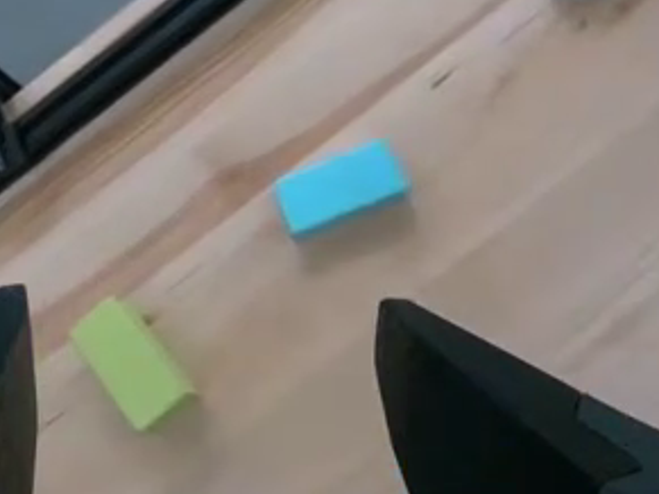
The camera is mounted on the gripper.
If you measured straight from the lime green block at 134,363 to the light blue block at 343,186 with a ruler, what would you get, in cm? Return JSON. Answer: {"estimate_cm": 13.1}
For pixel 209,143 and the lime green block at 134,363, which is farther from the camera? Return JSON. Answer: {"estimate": "pixel 209,143"}
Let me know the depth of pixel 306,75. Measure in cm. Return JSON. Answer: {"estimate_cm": 39.4}
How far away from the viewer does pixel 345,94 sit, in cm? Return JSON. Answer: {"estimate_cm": 39.0}
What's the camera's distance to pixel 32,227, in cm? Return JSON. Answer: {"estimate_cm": 38.6}
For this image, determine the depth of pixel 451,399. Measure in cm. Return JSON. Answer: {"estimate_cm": 8.6}
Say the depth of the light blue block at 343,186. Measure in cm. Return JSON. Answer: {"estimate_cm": 36.4}
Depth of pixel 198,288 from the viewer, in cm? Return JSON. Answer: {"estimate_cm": 37.3}
